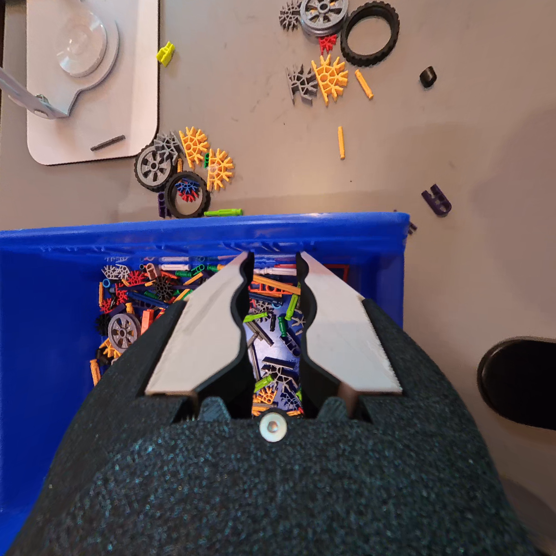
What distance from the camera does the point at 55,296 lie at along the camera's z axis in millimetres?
207

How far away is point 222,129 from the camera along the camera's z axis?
21.9 cm

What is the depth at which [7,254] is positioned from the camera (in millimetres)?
178

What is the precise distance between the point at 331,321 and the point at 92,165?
0.31 metres

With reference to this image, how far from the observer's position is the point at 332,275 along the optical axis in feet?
0.36

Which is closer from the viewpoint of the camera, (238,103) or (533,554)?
(533,554)

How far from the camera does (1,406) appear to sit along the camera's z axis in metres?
0.18

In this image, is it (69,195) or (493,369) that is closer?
(493,369)

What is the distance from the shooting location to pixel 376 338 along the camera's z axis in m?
0.08

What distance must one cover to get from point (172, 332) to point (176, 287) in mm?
151

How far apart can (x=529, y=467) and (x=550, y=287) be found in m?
0.13

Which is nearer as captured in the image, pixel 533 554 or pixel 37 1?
pixel 533 554

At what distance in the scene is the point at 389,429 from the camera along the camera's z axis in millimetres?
54

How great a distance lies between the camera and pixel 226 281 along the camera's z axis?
0.344 ft

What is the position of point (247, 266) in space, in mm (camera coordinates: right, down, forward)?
(-16, -6, 119)

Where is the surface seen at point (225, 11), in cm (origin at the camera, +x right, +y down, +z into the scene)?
(-4.9, -24.7, 21.6)

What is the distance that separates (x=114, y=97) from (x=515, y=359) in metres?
0.42

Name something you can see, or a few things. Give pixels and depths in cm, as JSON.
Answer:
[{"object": "grey wheel", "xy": [124, 332], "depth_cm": 22.9}, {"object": "purple clip", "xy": [437, 200], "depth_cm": 18.1}, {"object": "black tyre", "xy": [371, 33], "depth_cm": 19.0}, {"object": "blue bin", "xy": [210, 225], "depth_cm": 10.9}]
